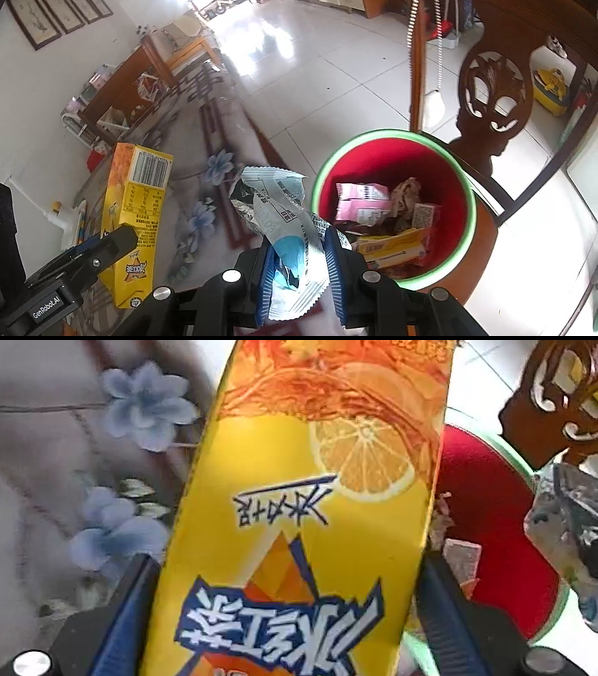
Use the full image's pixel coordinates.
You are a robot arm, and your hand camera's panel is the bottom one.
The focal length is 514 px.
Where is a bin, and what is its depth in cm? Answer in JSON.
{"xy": [494, 509], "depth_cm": 49.1}
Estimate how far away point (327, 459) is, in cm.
11.5
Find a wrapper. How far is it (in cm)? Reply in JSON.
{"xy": [586, 526], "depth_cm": 17.9}
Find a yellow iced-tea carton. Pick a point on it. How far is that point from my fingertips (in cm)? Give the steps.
Where the fingertips would meet: at (289, 565), depth: about 13.1 cm
Yellow iced-tea carton: at (294, 543), depth: about 10.8 cm
Forward = object depth - fingertip depth = 10.8 - 13.1 = -2.3 cm
Right of the fingertips: about 0.1 cm
Down from the fingertips: about -1.1 cm
Total distance = sqrt(forward^2 + right^2 + down^2) = sqrt((-2.3)^2 + 0.1^2 + (-1.1)^2) = 2.6 cm
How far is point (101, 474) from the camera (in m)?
0.264
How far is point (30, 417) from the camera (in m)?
0.272
